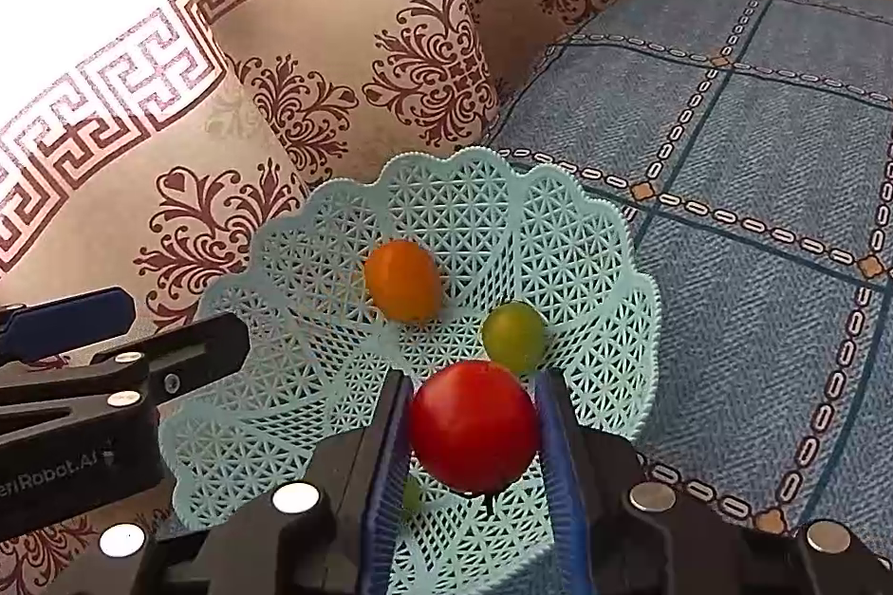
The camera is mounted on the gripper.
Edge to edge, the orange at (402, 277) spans three centimetres.
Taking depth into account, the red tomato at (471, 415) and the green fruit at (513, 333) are fourteen centimetres apart.
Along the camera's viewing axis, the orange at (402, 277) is twenty-seven centimetres out.
